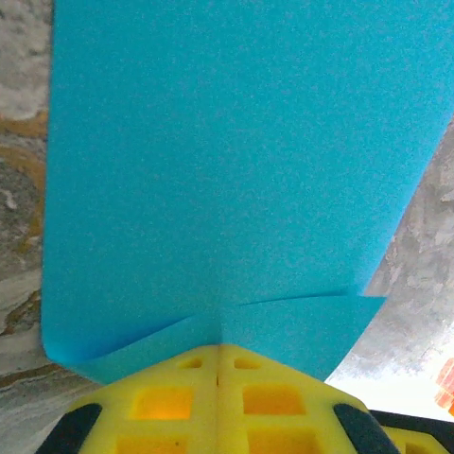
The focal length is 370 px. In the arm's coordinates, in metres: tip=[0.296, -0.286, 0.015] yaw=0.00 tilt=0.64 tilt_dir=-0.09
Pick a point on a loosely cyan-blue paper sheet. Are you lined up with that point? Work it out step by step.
Loosely cyan-blue paper sheet: at (241, 146)
Going straight down, the gripper lands at: (211, 363)
Error right in the image ≈ 0.006 m
Error up in the image ≈ 0.055 m
Image right, in the arm's axes = (cos(yaw), sin(yaw)) = (cos(0.00), sin(0.00)) = (1.000, 0.000)
Image up, in the arm's axes = (-sin(yaw), cos(yaw)) = (0.000, 1.000)
Move = error right · image right + error up · image up = 0.006 · (1.000, 0.000) + 0.055 · (0.000, 1.000) = (0.006, 0.055) m
Target = tip + move = (0.296, -0.286) + (0.006, 0.055) = (0.302, -0.231) m
Length of the move = √(0.006² + 0.055²) = 0.055 m
Lined up (within 0.02 m)? 0.055 ≥ 0.02, so no
